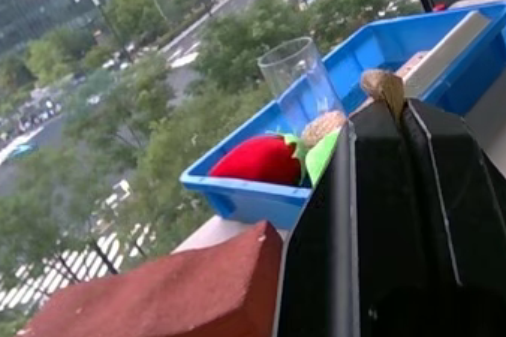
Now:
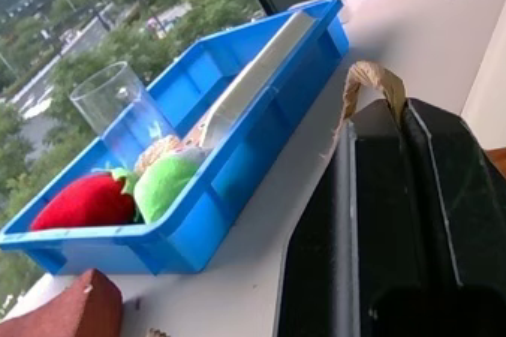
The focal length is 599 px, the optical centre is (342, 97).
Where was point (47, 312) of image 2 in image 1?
[224, 250]
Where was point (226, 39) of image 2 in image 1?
[395, 27]
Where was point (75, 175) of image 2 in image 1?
[249, 133]
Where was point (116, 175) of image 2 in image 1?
[287, 140]
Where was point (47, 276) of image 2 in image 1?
[216, 218]
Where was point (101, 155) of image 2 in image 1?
[273, 118]
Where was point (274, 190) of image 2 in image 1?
hidden
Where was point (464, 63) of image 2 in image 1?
out of view
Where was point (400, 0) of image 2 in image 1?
out of view
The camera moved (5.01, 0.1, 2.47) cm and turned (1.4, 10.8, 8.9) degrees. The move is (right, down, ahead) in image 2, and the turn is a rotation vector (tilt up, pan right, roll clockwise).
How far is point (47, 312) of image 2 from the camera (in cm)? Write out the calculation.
Match in image 1: (224, 250)
Lens distortion: small
Corrected for the turn = (224, 250) rotated by (-1.4, -10.8, -8.9) degrees = (128, 301)
Parallax in x = 128 - 47 = 81 px
Pixels from centre = 128 - 342 = -214 px
Depth = (focal length * move right - pixels from centre * move ahead) / parallax = (599 * 5.01 - (-214) * 2.47) / 81 = (3000.99 - (-528.58)) / 81 = 3529.57 / 81 = 43.6 cm
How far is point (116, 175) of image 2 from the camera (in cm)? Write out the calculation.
Match in image 1: (287, 140)
Lens distortion: small
Corrected for the turn = (287, 140) rotated by (-1.4, -10.8, -8.9) degrees = (179, 174)
Parallax in x = 179 - 116 = 63 px
Pixels from centre = 179 - 342 = -163 px
Depth = (focal length * move right - pixels from centre * move ahead) / parallax = (599 * 5.01 - (-163) * 2.47) / 63 = (3000.99 - (-402.61)) / 63 = 3403.6 / 63 = 54.0 cm
